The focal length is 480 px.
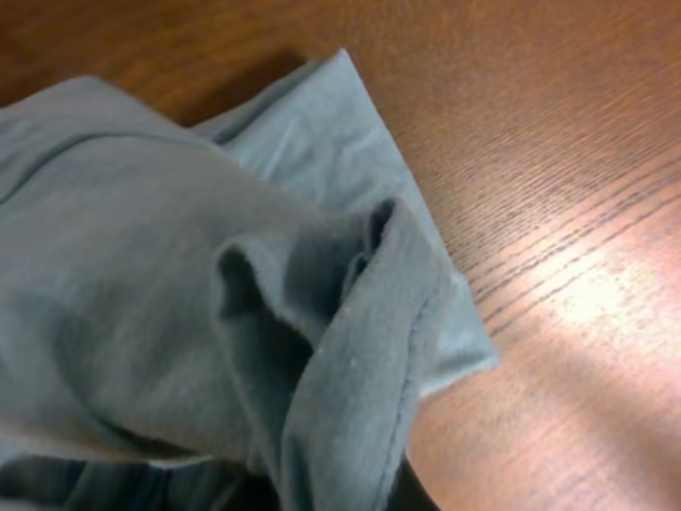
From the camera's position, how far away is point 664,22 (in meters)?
0.25

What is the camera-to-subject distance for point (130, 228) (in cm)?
14.1

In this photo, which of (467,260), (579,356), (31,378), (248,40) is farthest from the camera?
(579,356)

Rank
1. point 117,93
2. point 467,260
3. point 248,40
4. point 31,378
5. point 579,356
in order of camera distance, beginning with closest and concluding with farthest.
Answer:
point 31,378, point 117,93, point 248,40, point 467,260, point 579,356

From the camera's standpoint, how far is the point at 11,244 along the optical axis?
13.9cm

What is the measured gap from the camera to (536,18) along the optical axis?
0.752 ft

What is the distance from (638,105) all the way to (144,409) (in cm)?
27.2

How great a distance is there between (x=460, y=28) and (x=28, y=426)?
0.730ft

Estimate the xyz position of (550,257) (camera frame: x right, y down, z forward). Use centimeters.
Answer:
(10.7, 0.1, 24.5)

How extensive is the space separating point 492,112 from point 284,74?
10.0cm

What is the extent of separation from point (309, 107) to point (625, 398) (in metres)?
0.24

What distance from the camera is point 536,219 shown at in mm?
241

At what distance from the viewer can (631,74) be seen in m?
0.25

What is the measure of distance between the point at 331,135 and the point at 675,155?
0.677ft

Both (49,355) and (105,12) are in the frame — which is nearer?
(49,355)

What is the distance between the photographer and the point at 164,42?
18.3 cm

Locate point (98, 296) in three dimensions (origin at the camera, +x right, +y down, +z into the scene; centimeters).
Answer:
(-6.9, 1.2, 13.6)

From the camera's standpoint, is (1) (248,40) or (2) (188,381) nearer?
(2) (188,381)

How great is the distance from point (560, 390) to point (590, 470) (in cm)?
5.5

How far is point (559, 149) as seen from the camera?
240 mm

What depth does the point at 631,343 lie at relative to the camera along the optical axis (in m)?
0.27

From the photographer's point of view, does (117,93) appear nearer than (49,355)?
No

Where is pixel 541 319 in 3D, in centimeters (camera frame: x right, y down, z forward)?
(10.4, 3.3, 24.8)
